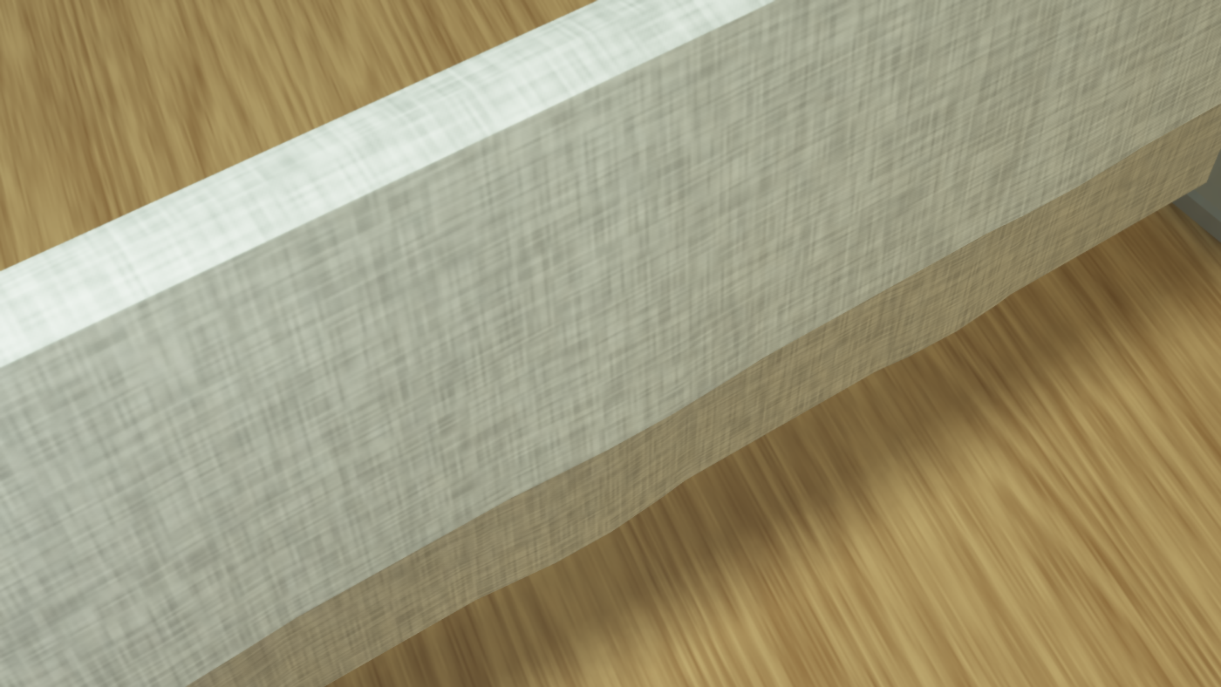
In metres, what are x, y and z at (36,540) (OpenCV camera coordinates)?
(-0.092, 0.032, 0.269)

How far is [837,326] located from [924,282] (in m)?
0.028

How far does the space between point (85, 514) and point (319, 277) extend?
55 mm

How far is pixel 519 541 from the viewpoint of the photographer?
1.345 ft

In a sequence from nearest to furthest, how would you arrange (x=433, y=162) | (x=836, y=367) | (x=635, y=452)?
(x=433, y=162) → (x=635, y=452) → (x=836, y=367)

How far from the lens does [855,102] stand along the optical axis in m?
0.322

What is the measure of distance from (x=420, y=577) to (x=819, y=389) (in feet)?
0.401

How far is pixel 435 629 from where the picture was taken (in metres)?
0.499

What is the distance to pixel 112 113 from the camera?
63.8 centimetres

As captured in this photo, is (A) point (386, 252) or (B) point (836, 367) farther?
(B) point (836, 367)

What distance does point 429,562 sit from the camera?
394 millimetres

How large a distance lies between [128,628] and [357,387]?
2.35 inches

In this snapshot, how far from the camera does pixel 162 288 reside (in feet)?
0.823

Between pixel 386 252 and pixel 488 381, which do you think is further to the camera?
pixel 488 381

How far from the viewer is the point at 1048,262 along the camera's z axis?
18.88 inches

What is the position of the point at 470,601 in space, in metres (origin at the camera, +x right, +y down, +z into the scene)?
(-0.035, 0.064, 0.420)

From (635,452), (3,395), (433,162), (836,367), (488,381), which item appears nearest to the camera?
(3,395)

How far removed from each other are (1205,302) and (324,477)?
0.372 meters

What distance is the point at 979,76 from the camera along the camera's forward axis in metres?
0.341

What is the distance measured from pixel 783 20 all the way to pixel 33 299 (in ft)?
0.440

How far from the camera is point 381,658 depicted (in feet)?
1.618

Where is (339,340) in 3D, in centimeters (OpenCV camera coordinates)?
(-4.5, -0.1, 28.1)
